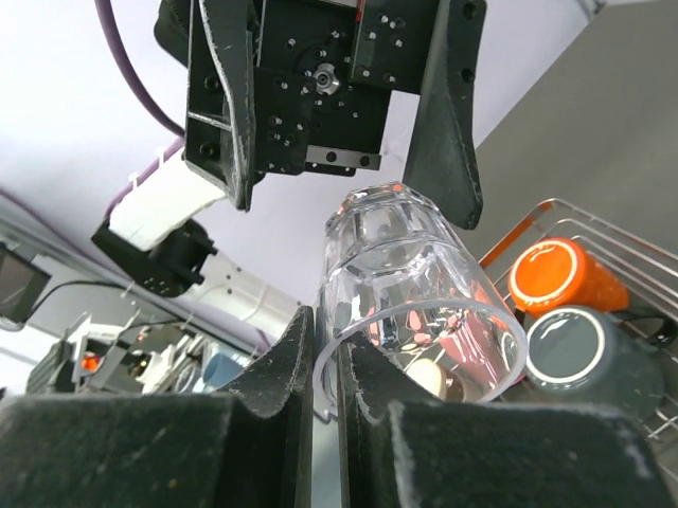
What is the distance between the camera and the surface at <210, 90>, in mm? 189 millimeters
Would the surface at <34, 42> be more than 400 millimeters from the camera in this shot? yep
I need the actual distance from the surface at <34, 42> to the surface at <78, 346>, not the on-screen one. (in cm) 51.9 centimeters
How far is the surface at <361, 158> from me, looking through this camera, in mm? 235 millimeters
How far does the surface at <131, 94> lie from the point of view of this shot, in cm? 71.2 centimeters
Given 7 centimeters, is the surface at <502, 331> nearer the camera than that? nope
